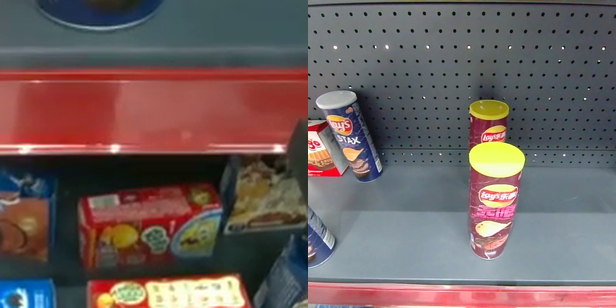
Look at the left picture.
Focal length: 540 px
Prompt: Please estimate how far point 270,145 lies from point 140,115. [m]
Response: around 0.065 m

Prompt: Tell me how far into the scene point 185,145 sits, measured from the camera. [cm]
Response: around 26.6 cm

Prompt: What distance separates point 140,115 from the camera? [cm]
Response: around 25.6 cm

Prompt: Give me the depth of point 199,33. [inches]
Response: around 10.5 in

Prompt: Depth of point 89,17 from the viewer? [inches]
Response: around 10.0 in

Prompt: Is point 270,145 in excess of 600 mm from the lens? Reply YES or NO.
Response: NO

